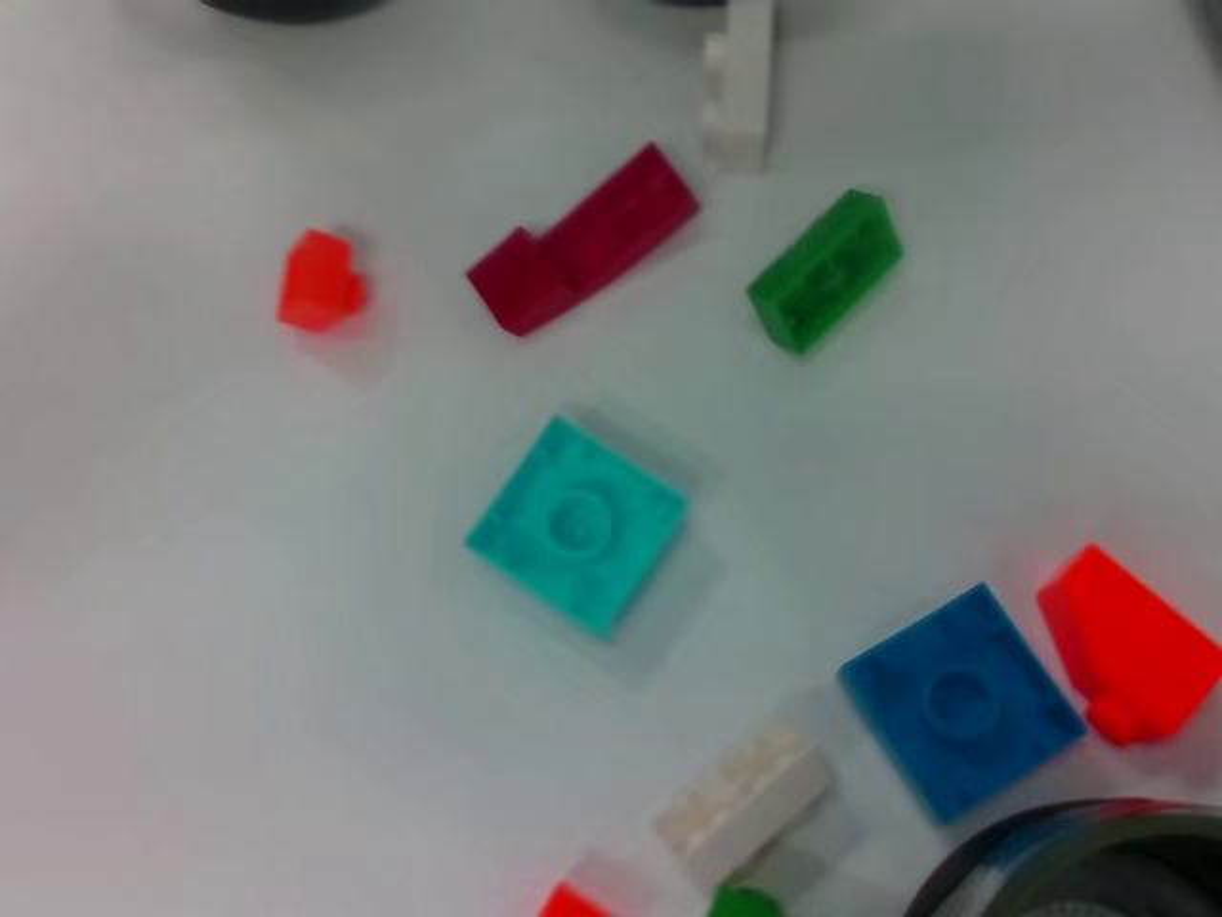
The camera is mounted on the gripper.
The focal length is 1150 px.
Any idea how wide the green block at (842, 256) is? A rough figure will do.
Answer:
around 17 millimeters
Give an estimate of the overall length of the green block at (842, 256). A rough figure will do.
Answer:
around 33 millimeters
Can you tell how far the red block at (1142, 667) is from the camera? A rough figure will do.
Answer:
around 208 millimeters
